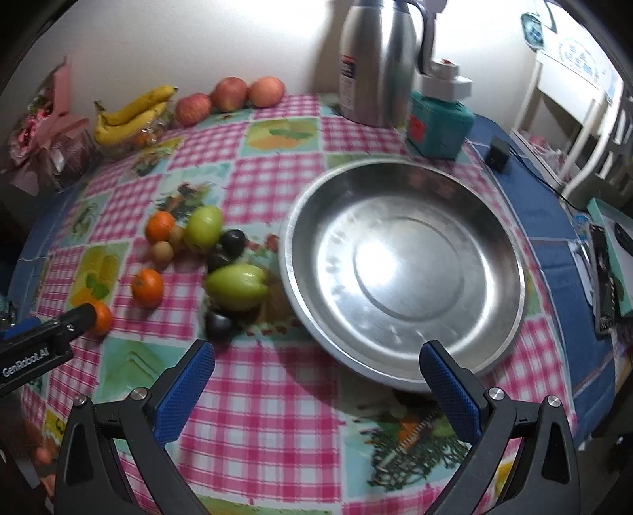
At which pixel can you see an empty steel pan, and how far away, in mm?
(403, 273), 212 mm

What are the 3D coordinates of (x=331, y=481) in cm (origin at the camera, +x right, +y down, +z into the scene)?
(1.1, 14.2, 12.0)

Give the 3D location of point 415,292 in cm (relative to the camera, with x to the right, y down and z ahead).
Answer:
(8.9, 1.8, 20.3)

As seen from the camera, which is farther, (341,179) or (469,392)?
(341,179)

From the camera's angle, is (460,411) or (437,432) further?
(437,432)

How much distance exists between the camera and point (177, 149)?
330 mm

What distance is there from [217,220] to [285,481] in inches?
8.93

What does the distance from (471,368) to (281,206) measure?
0.23 metres

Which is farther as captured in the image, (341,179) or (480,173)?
(480,173)

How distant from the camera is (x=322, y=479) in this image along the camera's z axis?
0.12 meters

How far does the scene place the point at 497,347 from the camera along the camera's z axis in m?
0.14

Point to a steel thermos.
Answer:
(380,59)

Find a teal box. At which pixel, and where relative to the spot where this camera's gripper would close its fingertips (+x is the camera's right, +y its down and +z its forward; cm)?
[439,126], offset (16.2, -22.8, 11.8)

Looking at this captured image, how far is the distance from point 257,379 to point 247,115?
439mm

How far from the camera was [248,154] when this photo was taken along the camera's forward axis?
30.6cm

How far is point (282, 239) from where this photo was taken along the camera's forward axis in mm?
194

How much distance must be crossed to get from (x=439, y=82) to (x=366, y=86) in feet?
0.41

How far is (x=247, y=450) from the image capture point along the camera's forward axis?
0.442 ft

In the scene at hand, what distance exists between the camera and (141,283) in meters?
0.18

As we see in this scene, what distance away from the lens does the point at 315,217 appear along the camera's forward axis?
0.22 m
